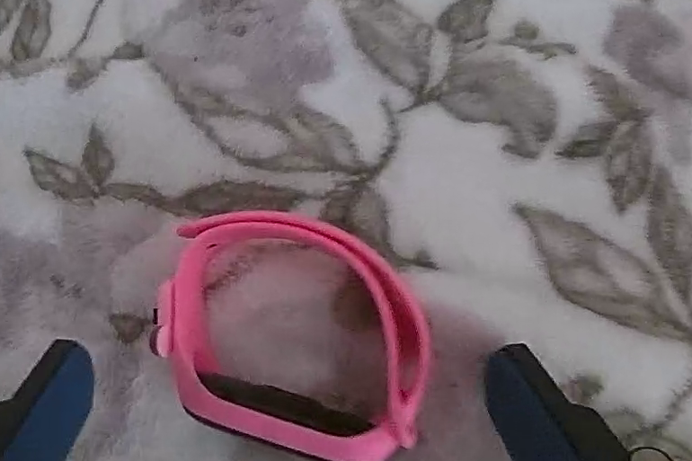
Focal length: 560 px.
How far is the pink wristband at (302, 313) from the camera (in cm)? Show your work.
Actual size ≈ 4.8 cm
Endpoints: (266, 442), (328, 225)
Size in pixels = √((328 - 266)² + (442 - 225)²) = 226 px
Distance = focal length · actual size / size in pixels = 560 · 4.8 / 226 = 11.9 cm
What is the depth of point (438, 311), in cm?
12.1
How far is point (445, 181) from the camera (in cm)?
14.2
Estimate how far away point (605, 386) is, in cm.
10.7
